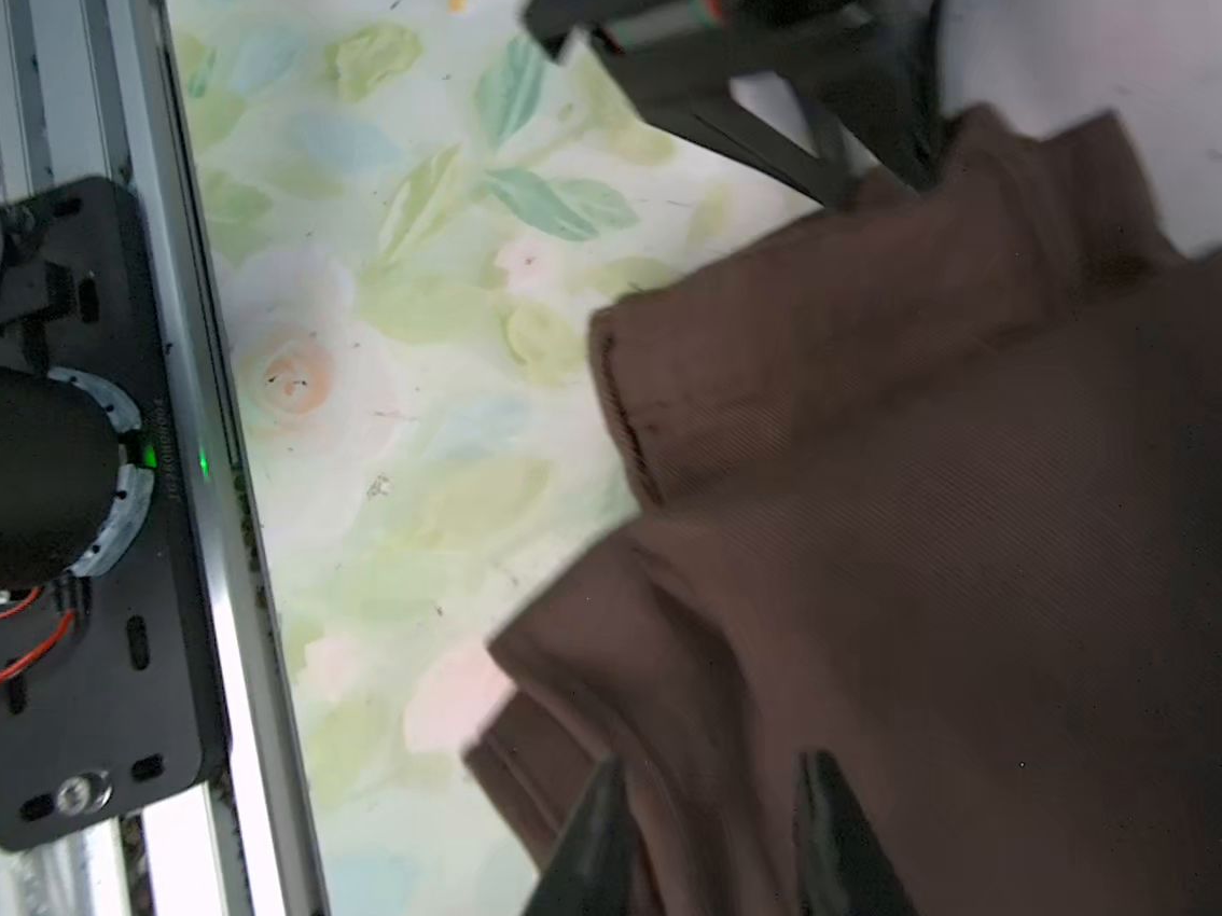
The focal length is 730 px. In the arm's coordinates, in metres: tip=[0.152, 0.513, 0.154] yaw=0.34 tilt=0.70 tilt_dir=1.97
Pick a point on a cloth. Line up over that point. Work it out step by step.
Cloth: at (1022, 416)
Where the gripper would land: (712, 666)
Error right in the image: about 0.086 m
Error up in the image: about 0.061 m
Image right, in the arm's axes = (cos(yaw), sin(yaw)) = (cos(0.34), sin(0.34)) = (0.943, 0.333)
Image up, in the arm's axes = (-sin(yaw), cos(yaw)) = (-0.333, 0.943)
Move = error right * image right + error up * image up = 0.086 * (0.943, 0.333) + 0.061 * (-0.333, 0.943) = (0.061, 0.086) m
New position = tip + move = (0.152, 0.513) + (0.061, 0.086) = (0.213, 0.599) m
Length of the move = sqrt(0.061^2 + 0.086^2) = 0.105 m
Already lined up (within 0.02 m)? 0.105 >= 0.02, so no
